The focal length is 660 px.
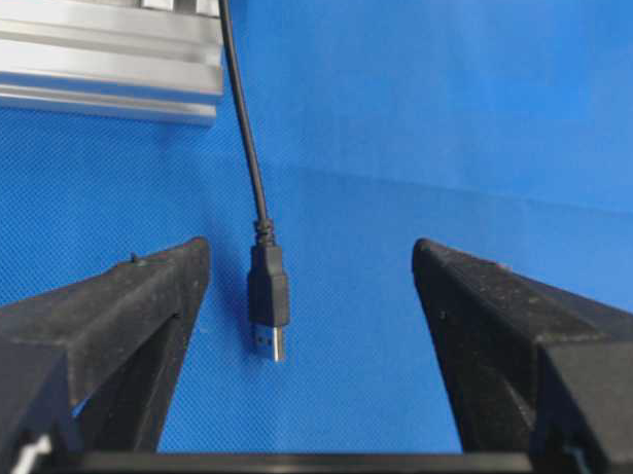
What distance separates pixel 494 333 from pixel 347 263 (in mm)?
151

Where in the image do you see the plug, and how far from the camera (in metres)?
[270,300], 0.218 metres

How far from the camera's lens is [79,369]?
0.270 ft

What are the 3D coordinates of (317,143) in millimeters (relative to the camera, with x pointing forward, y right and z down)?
(257, 0, -37)

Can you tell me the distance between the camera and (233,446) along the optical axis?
220mm

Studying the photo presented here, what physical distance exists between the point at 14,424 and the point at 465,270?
0.081 metres

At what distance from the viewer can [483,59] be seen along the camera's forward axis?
0.292m

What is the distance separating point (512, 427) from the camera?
0.113 metres

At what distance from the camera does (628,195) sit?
11.69 inches

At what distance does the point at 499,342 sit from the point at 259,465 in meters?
0.045

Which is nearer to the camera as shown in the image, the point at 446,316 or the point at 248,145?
the point at 446,316

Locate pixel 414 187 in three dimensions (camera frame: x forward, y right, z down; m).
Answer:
(0.265, 0.039, -0.020)

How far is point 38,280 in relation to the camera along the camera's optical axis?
214mm

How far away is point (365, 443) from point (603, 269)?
5.14 inches

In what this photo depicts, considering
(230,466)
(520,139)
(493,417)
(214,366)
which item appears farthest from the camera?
(520,139)

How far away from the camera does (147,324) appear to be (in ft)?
0.361

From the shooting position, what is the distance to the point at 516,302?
0.100 metres

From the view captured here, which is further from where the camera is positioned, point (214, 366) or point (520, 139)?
point (520, 139)
